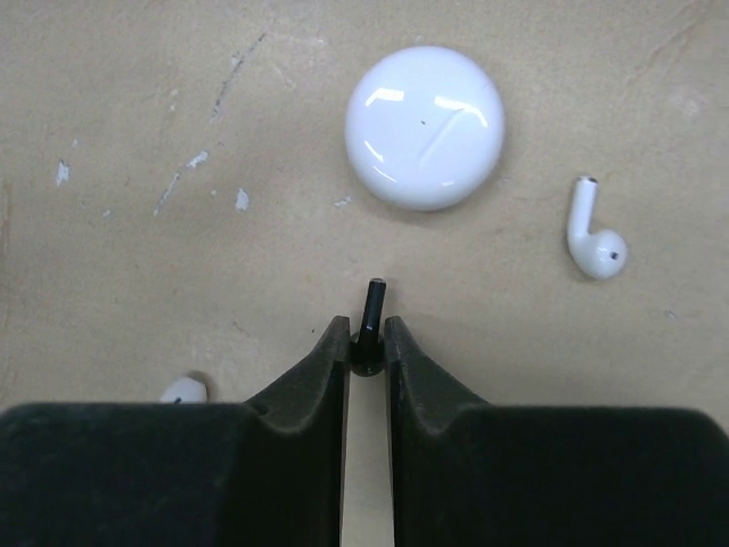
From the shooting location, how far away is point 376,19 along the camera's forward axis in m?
0.15

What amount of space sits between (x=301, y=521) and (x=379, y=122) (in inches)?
4.31

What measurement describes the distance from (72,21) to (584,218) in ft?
0.63

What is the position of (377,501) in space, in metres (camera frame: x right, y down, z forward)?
(0.002, 0.084, 0.167)

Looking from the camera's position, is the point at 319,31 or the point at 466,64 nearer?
the point at 466,64

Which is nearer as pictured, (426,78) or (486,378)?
(426,78)

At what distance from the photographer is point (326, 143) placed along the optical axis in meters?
0.16

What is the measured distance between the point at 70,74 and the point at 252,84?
70mm

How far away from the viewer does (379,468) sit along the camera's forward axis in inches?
6.53

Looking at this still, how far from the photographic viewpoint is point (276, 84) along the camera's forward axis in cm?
15.5

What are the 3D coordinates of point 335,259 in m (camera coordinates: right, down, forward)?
(-0.013, -0.007, 0.159)

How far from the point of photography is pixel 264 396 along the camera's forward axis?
84mm

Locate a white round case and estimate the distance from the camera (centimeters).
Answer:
[424, 125], 13.2 centimeters

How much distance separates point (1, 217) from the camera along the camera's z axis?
17.2 cm

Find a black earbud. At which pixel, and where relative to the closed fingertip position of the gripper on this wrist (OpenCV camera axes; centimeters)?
[371,310], offset (0.1, -0.5, 0.2)

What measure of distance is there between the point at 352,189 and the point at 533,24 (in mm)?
80

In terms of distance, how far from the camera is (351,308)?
16.1 cm

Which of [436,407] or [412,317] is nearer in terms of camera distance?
[436,407]

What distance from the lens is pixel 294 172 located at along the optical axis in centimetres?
15.8
